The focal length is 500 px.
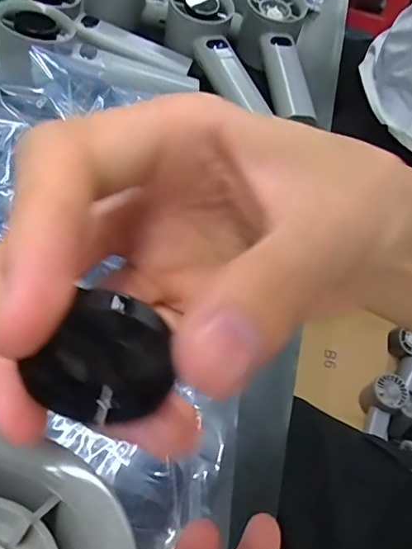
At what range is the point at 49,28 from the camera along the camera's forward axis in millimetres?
399

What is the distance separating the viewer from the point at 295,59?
458 mm

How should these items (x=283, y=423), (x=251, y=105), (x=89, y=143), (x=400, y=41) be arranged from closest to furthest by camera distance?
(x=89, y=143), (x=283, y=423), (x=251, y=105), (x=400, y=41)

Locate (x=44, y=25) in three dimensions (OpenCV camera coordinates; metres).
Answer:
(-0.123, -0.191, 0.403)

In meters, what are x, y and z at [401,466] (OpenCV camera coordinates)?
(0.194, 0.190, 0.476)

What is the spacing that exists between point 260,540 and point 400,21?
88.2cm

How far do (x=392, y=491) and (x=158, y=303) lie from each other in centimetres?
40.7

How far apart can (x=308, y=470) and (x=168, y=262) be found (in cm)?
39.2

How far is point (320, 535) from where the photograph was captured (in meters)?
0.451

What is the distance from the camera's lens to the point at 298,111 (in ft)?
1.381

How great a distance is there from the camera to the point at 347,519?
449 millimetres

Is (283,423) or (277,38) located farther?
(277,38)

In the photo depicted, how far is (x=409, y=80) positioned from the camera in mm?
743

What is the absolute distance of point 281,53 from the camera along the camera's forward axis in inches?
17.84

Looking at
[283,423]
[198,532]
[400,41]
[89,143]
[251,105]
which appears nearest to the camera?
[89,143]

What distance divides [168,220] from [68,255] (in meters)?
0.056

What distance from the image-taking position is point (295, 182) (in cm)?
12.7

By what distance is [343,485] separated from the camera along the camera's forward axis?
0.459 metres

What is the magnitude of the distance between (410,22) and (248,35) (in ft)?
1.462

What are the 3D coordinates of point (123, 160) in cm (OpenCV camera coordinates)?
(-1.8, -2.5, 11.2)

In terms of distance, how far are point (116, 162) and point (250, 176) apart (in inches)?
1.42

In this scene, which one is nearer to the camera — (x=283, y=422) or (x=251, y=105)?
(x=283, y=422)

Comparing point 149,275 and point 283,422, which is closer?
point 149,275
